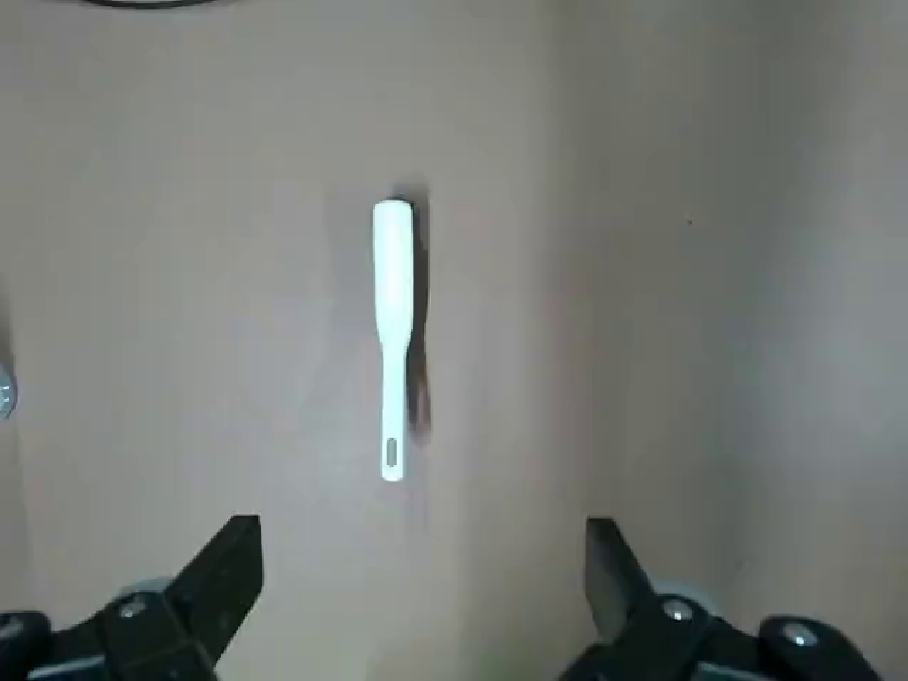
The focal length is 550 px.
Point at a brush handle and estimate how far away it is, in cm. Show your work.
Location: (395, 355)
Edges: (392, 481), (396, 348)
Apparent size = √((396 - 392)² + (481 - 348)²) = 133 px
Real size ≈ 13.2 cm
Distance = focal length × real size / apparent size = 550 × 13.2 / 133 = 54.6 cm
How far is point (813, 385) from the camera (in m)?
0.599
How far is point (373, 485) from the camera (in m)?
0.629
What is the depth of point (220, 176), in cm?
58.8
